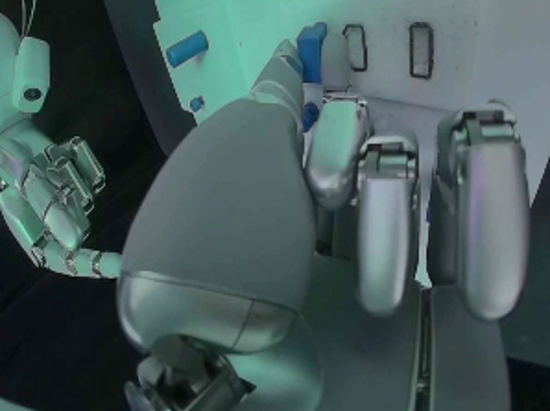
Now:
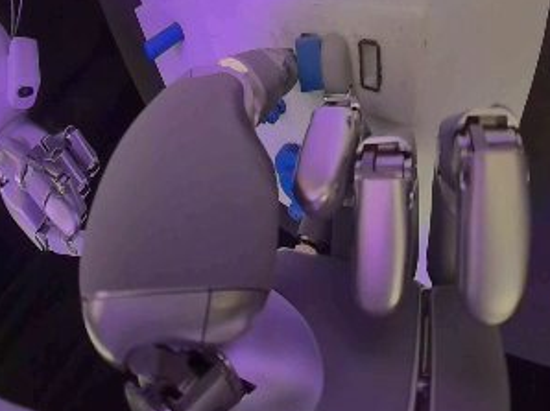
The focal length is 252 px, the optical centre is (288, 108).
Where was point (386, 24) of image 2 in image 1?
[438, 5]
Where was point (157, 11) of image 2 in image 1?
[179, 21]
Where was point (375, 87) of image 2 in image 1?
[426, 74]
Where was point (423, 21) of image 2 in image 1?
[472, 0]
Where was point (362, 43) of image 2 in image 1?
[413, 27]
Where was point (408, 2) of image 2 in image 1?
out of view
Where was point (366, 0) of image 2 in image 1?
out of view
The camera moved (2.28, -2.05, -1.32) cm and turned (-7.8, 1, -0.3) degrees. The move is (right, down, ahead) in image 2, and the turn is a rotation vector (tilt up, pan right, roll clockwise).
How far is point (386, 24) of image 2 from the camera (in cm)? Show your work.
Match in image 1: (438, 5)
Lens distortion: too large to triangulate
Estimated depth ≈ 11.1 cm
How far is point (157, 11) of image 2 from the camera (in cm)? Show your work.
Match in image 1: (179, 21)
Lens distortion: too large to triangulate
Estimated depth ≈ 25.2 cm
